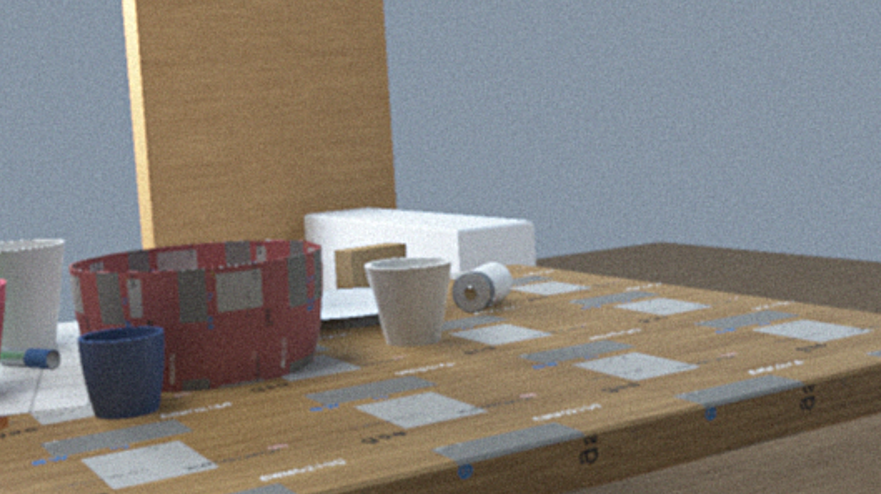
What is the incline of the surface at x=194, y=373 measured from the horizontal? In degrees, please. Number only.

76

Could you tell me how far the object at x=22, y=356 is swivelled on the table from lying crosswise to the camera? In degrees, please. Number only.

30

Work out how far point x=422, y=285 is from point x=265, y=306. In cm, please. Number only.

13.0

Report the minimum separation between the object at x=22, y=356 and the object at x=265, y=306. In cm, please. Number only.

3.6

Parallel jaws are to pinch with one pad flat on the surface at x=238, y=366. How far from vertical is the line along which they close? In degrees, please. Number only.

76

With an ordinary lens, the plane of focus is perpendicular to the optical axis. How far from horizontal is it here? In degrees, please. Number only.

84

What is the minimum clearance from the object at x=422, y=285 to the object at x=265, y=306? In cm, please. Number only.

3.4

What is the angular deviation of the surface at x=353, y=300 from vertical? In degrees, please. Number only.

75

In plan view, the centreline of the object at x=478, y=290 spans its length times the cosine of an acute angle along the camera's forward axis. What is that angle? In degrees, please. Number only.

21

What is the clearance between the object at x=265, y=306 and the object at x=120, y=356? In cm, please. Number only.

1.2

